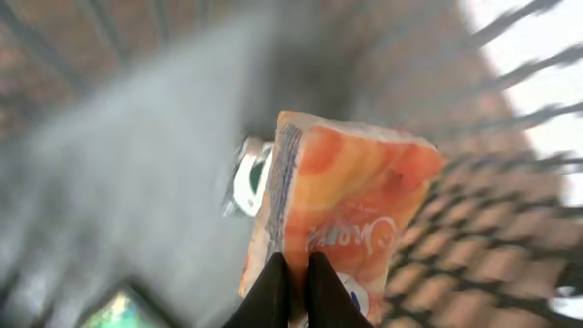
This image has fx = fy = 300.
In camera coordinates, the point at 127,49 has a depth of 220 millimetres.
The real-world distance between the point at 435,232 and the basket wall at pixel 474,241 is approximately 28 millimetres.
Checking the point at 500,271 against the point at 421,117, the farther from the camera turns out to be the point at 421,117.
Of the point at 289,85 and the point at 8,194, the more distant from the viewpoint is the point at 289,85.
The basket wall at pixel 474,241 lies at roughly 205 millimetres from the camera.
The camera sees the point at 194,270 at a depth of 267 millimetres.
